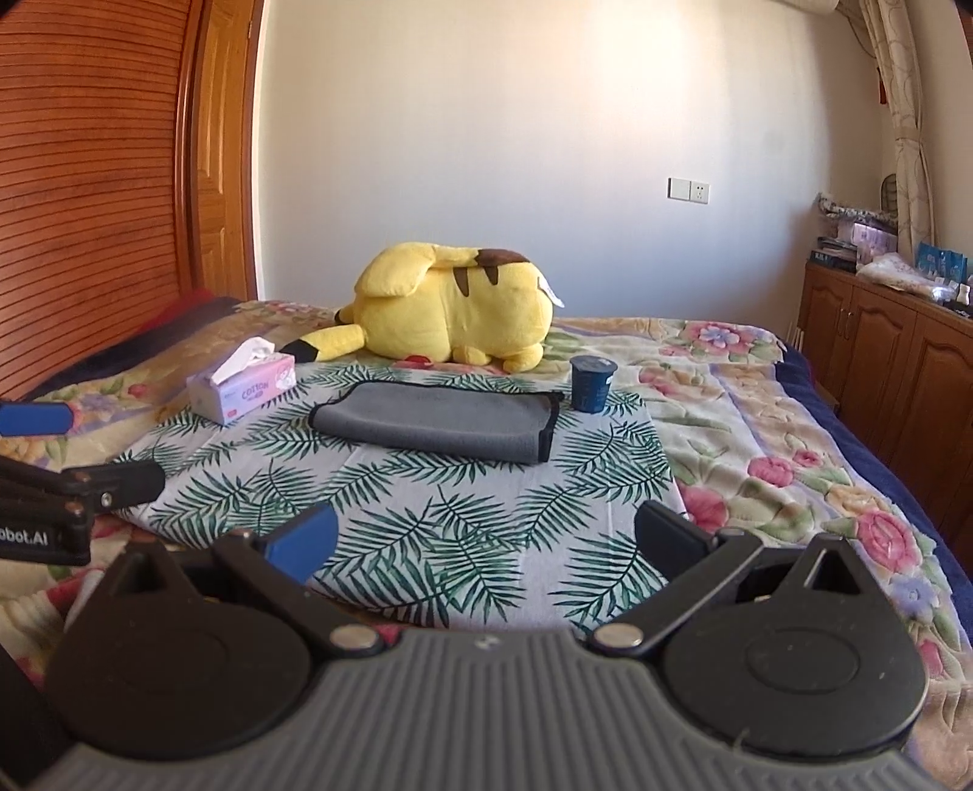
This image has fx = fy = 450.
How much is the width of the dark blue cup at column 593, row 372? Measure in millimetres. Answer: Around 52 millimetres across.
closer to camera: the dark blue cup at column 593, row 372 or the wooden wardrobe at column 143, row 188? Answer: Going with the dark blue cup.
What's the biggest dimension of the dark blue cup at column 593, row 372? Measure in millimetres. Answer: About 81 millimetres, I think.
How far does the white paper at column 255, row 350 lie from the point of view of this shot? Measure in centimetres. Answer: It's roughly 59.5 centimetres from the lens.
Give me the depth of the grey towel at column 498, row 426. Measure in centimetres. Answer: It's 54.8 centimetres away.
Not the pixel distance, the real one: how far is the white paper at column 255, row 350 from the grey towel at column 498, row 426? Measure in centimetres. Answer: The distance is about 37.2 centimetres.
